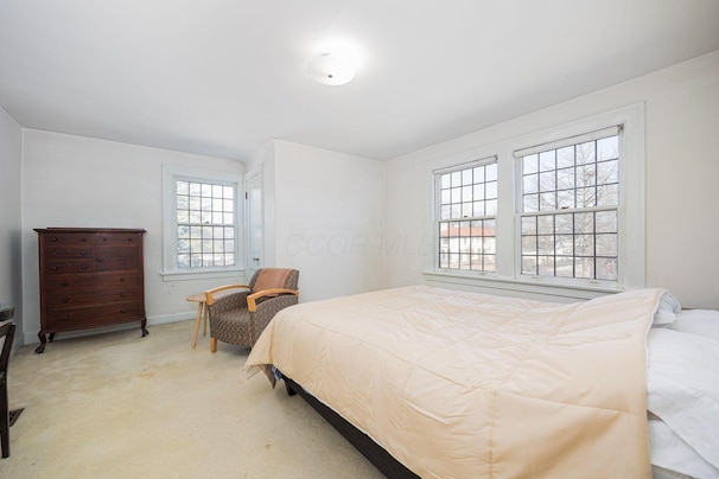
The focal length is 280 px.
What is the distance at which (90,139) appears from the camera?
3.71 m

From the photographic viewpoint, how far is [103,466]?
151cm

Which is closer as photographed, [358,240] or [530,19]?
[530,19]

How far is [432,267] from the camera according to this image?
4.03 meters

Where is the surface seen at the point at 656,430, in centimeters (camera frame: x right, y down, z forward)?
(83, 54, 77)

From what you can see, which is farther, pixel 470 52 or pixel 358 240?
pixel 358 240

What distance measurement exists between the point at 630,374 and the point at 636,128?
2544 millimetres

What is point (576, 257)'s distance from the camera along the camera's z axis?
9.13 feet

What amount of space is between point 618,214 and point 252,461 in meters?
3.39

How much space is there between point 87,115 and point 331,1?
3.12 meters

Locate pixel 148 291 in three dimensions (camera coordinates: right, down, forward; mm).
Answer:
(-3056, 753, 4036)

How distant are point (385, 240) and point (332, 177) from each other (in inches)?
54.2

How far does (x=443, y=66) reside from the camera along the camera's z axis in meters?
2.19

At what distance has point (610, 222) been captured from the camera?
101 inches

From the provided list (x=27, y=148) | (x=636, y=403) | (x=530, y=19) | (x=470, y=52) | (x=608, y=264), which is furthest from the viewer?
(x=27, y=148)

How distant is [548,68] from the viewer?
86.8 inches

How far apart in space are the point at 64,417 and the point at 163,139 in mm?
3215

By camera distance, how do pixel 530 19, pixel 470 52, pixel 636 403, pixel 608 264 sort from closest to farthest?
1. pixel 636 403
2. pixel 530 19
3. pixel 470 52
4. pixel 608 264

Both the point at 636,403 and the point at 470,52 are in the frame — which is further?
the point at 470,52

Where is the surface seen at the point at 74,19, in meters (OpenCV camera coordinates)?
(-1.71, -1.32, 1.70)

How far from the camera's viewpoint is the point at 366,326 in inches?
63.9

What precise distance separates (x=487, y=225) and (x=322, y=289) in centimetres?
242

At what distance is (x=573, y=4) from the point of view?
1.61 meters
